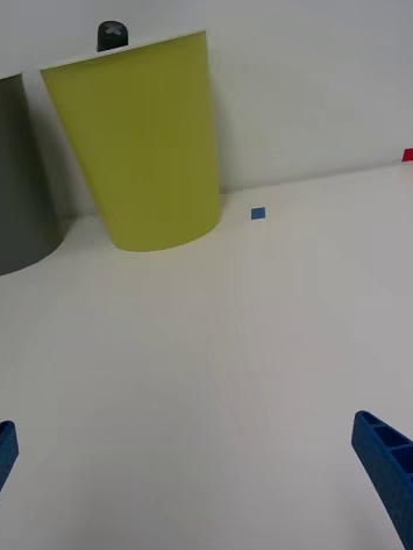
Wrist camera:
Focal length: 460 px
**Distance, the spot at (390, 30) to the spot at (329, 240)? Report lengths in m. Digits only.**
0.308

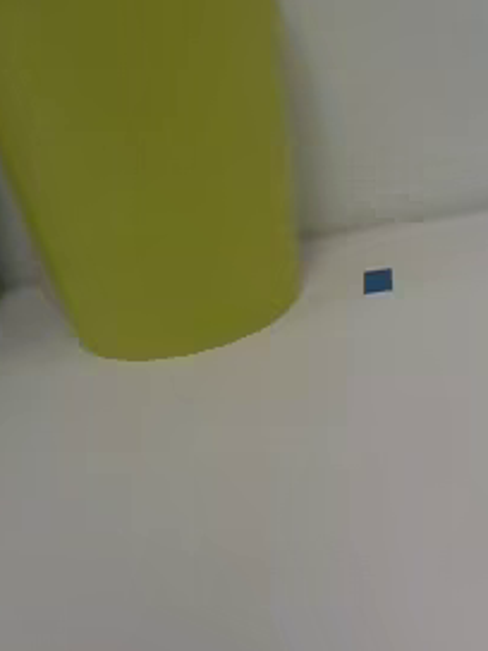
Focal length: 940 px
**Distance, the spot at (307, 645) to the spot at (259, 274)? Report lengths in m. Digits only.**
0.298

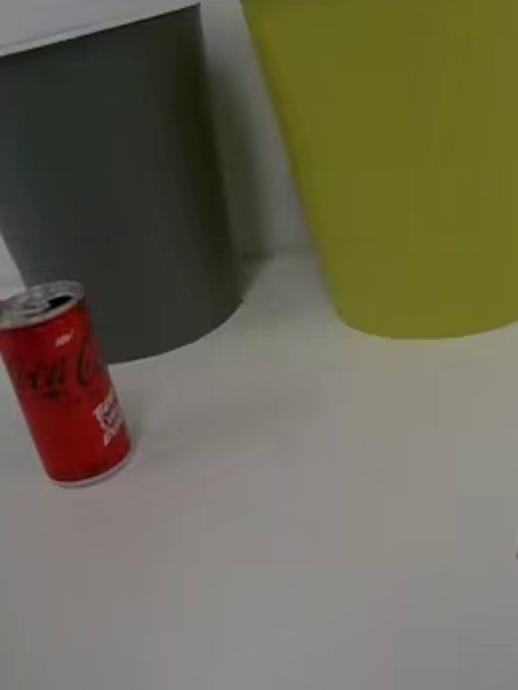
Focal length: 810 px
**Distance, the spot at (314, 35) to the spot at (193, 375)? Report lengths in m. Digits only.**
0.233

